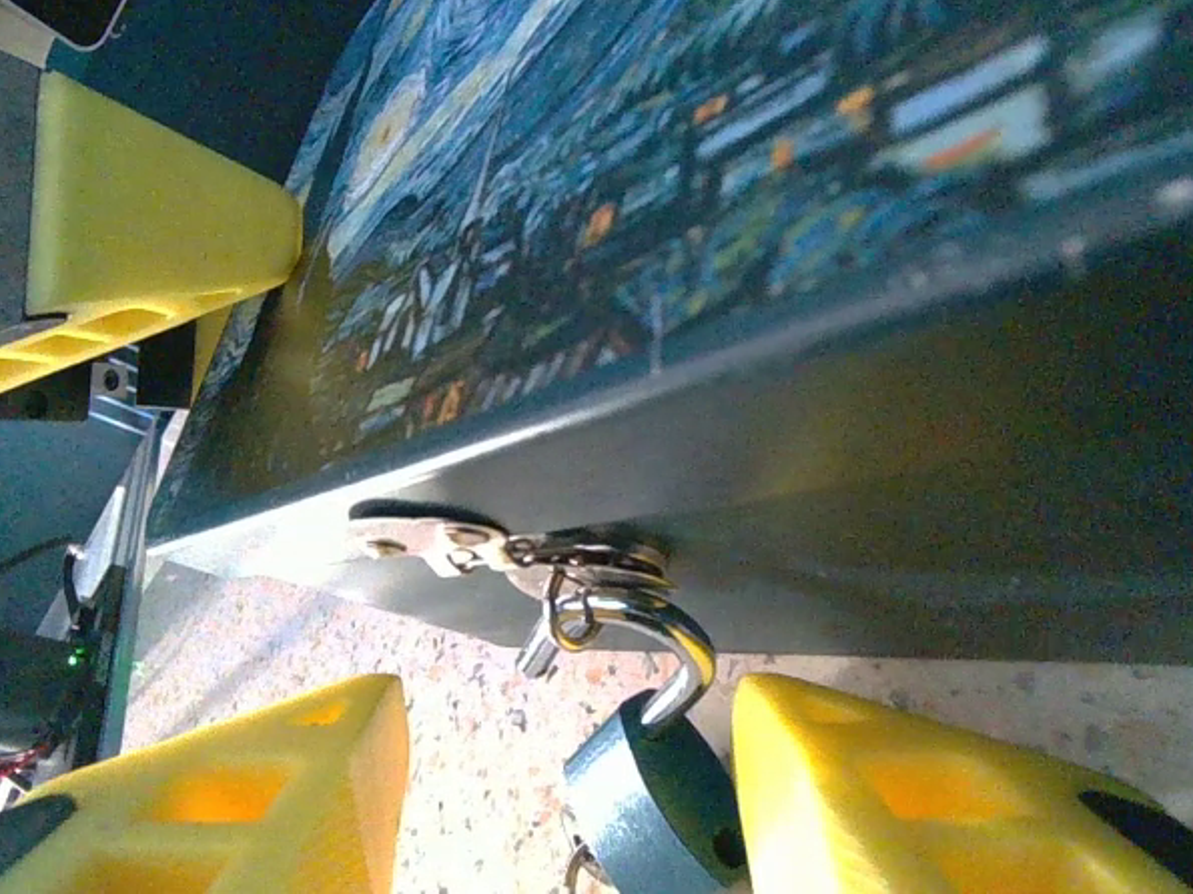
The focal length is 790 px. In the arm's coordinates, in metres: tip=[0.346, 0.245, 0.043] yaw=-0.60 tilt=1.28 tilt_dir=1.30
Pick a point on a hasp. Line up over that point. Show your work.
Hasp: pixel (436, 534)
Going straight down, the gripper lands at: (654, 738)
Error right in the picture: about 0.014 m (as if seen from straight overhead; perspective puts the point's pixel left of the landing spot)
Error up in the picture: about 0.006 m
Picture right, in the arm's axes = (cos(yaw), sin(yaw)) = (cos(-0.60), sin(-0.60)) = (0.825, -0.565)
Picture up, in the arm's axes = (-sin(yaw), cos(yaw)) = (0.565, 0.825)
Move = error right * picture right + error up * picture up = 0.014 * (0.825, -0.565) + 0.006 * (0.565, 0.825) = (0.015, -0.003) m
Goal = tip + move = (0.346, 0.245) + (0.015, -0.003) = (0.361, 0.242) m
Distance to move = sqrt(0.015^2 + (-0.003)^2) = 0.015 m
Lined up before moving (within 0.02 m)? 0.015 < 0.02, so yes
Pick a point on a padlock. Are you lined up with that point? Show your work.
Padlock: pixel (650, 806)
Going straight down, the gripper lands at: (654, 738)
Error right in the picture: about -0.002 m
Error up in the picture: about -0.008 m
Picture right, in the arm's axes = (cos(yaw), sin(yaw)) = (cos(-0.60), sin(-0.60)) = (0.825, -0.565)
Picture up, in the arm's axes = (-sin(yaw), cos(yaw)) = (0.565, 0.825)
Move = error right * picture right + error up * picture up = -0.002 * (0.825, -0.565) + (-0.008) * (0.565, 0.825) = (-0.006, -0.005) m
Goal = tip + move = (0.346, 0.245) + (-0.006, -0.005) = (0.340, 0.240) m
Distance to move = sqrt((-0.006)^2 + (-0.005)^2) = 0.008 m
Lined up (within 0.02 m)? 0.008 < 0.02, so yes
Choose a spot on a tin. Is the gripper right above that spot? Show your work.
Tin: pixel (815, 153)
Going straight down, the gripper lands at: (654, 738)
Error right in the picture: about 0.061 m
Error up in the picture: about 0.004 m
Picture right, in the arm's axes = (cos(yaw), sin(yaw)) = (cos(-0.60), sin(-0.60)) = (0.825, -0.565)
Picture up, in the arm's axes = (-sin(yaw), cos(yaw)) = (0.565, 0.825)
Move = error right * picture right + error up * picture up = 0.061 * (0.825, -0.565) + 0.004 * (0.565, 0.825) = (0.053, -0.031) m
Goal = tip + move = (0.346, 0.245) + (0.053, -0.031) = (0.399, 0.214) m
Distance to move = sqrt(0.053^2 + (-0.031)^2) = 0.061 m
Lined up (within 0.02 m)? 0.061 >= 0.02, so no
